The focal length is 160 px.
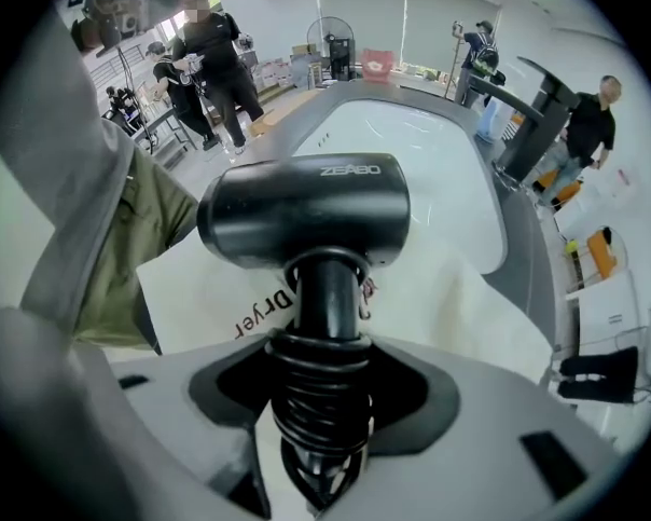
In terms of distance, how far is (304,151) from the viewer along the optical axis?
8.35 inches

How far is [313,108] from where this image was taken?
0.280m

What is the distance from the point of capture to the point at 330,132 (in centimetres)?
23.5

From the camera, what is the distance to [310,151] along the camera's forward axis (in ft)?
0.698

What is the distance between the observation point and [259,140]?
234 mm

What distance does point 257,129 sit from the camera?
101.3 cm
